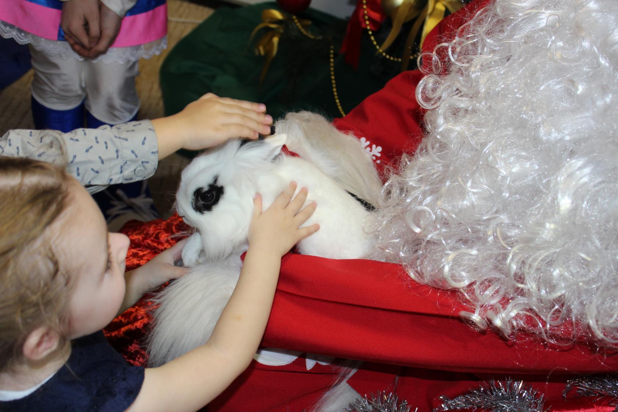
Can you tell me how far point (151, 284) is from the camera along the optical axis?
72 cm

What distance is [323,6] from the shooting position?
1.90 m

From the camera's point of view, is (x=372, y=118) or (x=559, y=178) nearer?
(x=559, y=178)

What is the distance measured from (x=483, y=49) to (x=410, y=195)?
208 mm

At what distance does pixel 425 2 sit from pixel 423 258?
97cm

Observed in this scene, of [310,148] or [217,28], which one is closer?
[310,148]

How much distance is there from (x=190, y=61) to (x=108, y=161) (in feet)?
3.53

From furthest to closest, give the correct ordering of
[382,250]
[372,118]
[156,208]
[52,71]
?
[156,208]
[52,71]
[372,118]
[382,250]

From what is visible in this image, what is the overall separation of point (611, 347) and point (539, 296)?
9cm

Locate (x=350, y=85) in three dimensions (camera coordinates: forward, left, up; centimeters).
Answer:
(156, -14, 41)

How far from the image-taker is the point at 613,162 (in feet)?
1.44

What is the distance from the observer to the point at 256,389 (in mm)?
652

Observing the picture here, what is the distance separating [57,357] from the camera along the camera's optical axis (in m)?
0.51

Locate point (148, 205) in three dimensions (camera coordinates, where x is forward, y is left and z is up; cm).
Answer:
(120, 41, 0)

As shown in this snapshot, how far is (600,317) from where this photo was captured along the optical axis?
1.43 ft

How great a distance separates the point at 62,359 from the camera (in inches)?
20.3

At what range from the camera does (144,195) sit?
3.95 ft

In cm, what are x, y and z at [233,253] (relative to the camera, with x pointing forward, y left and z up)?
(62, 10, -6)

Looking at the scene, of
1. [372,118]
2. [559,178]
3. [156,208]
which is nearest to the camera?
[559,178]

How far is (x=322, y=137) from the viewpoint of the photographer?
0.68 metres

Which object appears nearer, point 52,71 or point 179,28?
point 52,71

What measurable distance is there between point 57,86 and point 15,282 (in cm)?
76

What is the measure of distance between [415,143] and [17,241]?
1.81ft
